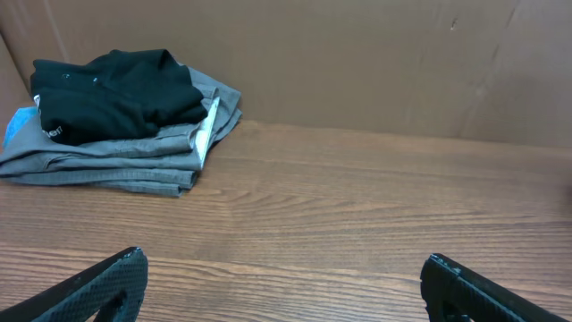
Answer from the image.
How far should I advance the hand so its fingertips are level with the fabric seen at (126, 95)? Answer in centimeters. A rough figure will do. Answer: about 33 cm
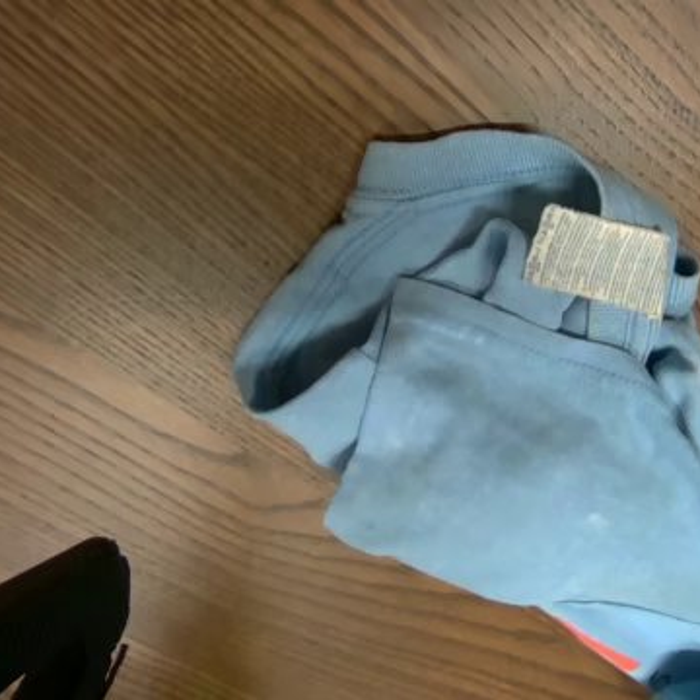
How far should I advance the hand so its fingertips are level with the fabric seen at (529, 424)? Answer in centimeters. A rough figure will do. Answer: about 12 cm
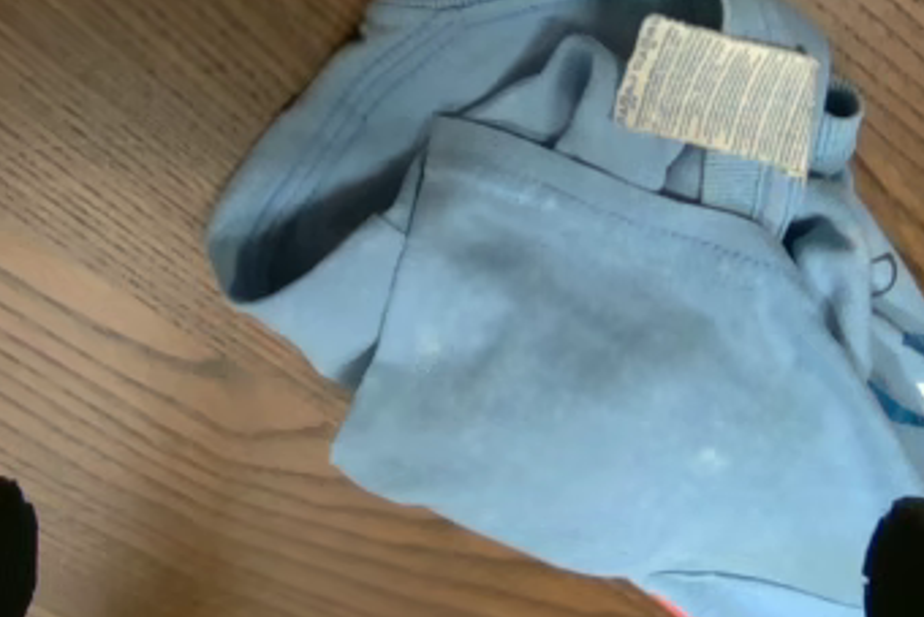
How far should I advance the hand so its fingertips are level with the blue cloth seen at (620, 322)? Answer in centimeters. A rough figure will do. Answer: about 12 cm
